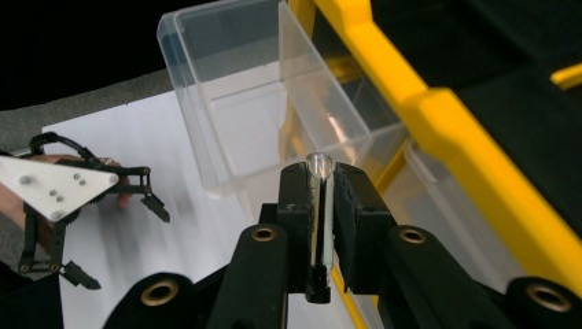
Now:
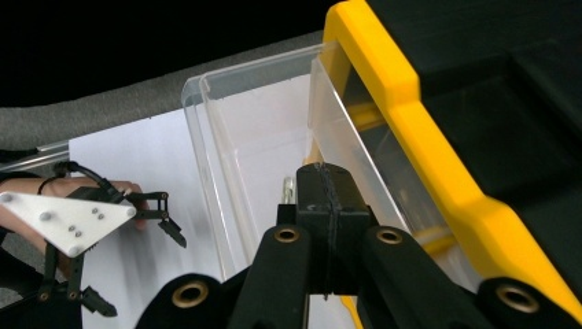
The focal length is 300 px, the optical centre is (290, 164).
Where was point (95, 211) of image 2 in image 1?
[76, 177]
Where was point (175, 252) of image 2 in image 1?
[157, 230]
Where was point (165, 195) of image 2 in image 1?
[147, 170]
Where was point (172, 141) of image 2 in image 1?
[150, 126]
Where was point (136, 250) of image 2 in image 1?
[118, 232]
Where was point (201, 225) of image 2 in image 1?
[183, 204]
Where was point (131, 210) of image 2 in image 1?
[113, 177]
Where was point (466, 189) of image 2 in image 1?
[412, 85]
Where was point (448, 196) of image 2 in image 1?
[398, 91]
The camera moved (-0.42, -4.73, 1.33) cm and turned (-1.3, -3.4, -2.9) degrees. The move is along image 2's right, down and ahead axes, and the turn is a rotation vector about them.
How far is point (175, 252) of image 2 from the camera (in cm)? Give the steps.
Same point in image 1: (157, 230)
Lens distortion: small
Corrected for the turn = (157, 230) rotated by (1.3, 3.4, 2.9) degrees = (175, 215)
Disparity in y = 215 - 252 = -37 px
Pixels from centre = 215 - 164 = 51 px
Depth = (focal length * move down - pixels from centre * move ahead) / disparity = (300 * (-4.73) - 51 * 1.33) / (-37) = (-1419 - 67.83) / (-37) = -1486.83 / (-37) = 40.2 cm
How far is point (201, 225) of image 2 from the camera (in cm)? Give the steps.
Same point in image 1: (183, 204)
Lens distortion: small
Corrected for the turn = (183, 204) rotated by (1.3, 3.4, 2.9) degrees = (201, 191)
Disparity in y = 191 - 225 = -34 px
Pixels from centre = 191 - 164 = 27 px
Depth = (focal length * move down - pixels from centre * move ahead) / disparity = (300 * (-4.73) - 27 * 1.33) / (-34) = (-1419 - 35.91) / (-34) = -1454.91 / (-34) = 42.8 cm
